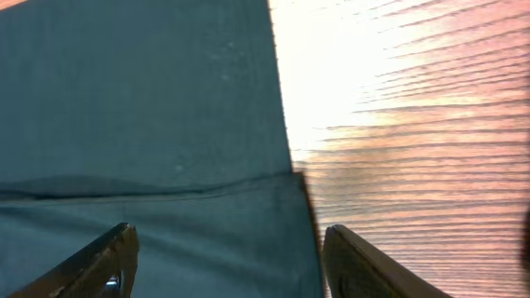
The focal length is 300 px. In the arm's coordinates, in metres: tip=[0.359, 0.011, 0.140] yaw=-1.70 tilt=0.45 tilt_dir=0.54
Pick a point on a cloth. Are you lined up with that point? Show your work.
Cloth: pixel (109, 120)
Spot straight below the gripper: (285, 158)
Gap right in the picture: about -0.170 m
Gap up in the picture: about 0.026 m
Picture right, in the arm's axes = (cos(yaw), sin(yaw)) = (cos(-1.70), sin(-1.70)) = (-0.129, -0.992)
Picture up, in the arm's axes = (-sin(yaw), cos(yaw)) = (0.992, -0.129)
Move = gap right * picture right + gap up * picture up = -0.170 * (-0.129, -0.992) + 0.026 * (0.992, -0.129) = (0.048, 0.165) m
New position = tip + move = (0.359, 0.011) + (0.048, 0.165) = (0.407, 0.176) m
Distance to move = sqrt(0.048^2 + 0.165^2) = 0.172 m
Lined up (within 0.02 m)? 0.172 >= 0.02, so no
